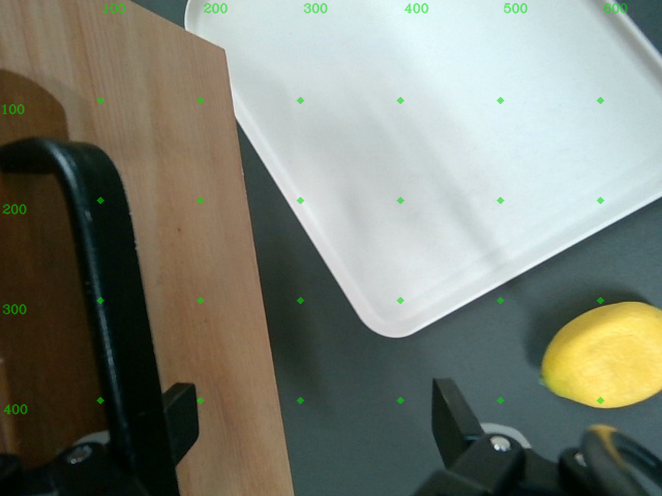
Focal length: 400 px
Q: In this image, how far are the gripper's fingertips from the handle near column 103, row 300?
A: 8.6cm.
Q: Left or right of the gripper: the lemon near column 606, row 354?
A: Right.
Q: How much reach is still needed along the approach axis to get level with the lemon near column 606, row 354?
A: 9.0cm.
